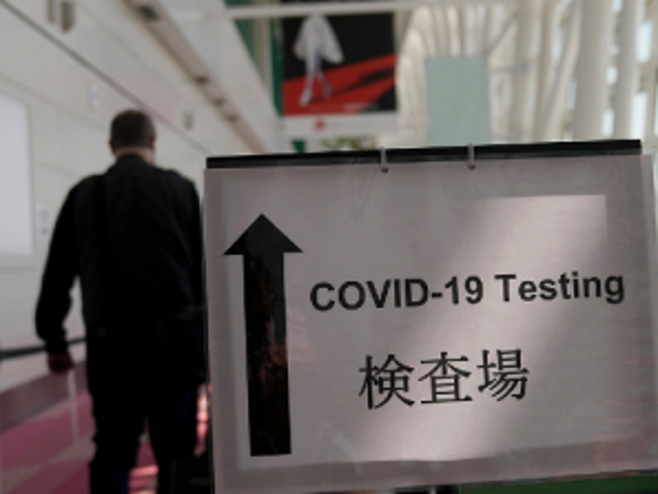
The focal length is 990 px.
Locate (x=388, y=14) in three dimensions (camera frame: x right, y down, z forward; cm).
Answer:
(92, -351, 1500)

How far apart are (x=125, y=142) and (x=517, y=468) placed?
2.75 meters

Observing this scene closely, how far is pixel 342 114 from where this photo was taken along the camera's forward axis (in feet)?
51.2

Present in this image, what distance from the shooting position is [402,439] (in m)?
1.46

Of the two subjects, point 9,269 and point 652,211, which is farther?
point 9,269

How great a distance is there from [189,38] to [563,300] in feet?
46.4

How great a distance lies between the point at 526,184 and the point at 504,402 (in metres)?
0.34

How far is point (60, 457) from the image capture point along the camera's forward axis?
22.1ft

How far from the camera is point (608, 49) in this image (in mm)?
13754

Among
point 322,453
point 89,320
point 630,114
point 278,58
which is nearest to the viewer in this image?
point 322,453

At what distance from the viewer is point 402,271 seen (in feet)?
4.95

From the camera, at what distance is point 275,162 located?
1524 millimetres

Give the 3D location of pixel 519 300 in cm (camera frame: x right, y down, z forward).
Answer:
(29, 8, 151)

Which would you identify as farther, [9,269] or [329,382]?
[9,269]

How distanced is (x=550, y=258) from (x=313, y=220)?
1.21 feet

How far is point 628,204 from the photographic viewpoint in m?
1.52

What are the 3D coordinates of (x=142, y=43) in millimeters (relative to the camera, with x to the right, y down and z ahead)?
(-2446, -2706, 13457)

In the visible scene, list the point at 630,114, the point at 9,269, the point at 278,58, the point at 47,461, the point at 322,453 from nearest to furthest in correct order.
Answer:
the point at 322,453
the point at 47,461
the point at 9,269
the point at 630,114
the point at 278,58

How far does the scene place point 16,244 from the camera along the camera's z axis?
27.2 feet

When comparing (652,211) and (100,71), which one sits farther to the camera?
(100,71)

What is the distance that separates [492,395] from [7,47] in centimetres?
735

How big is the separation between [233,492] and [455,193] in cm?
56

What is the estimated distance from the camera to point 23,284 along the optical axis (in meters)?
8.40
